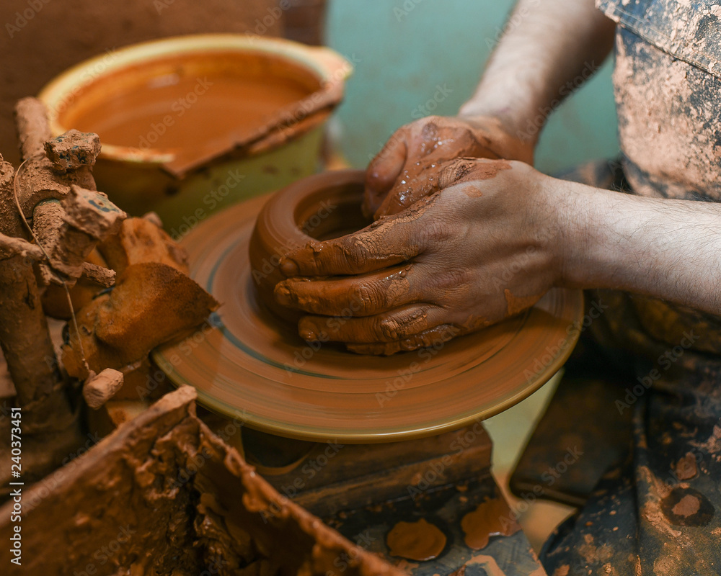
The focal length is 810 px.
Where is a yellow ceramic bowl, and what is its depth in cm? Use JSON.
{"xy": [216, 170], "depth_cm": 72.6}
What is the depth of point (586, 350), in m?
0.621
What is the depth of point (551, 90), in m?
0.629
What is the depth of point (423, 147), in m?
0.537
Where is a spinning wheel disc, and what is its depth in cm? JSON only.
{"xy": [343, 378], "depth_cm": 49.3}
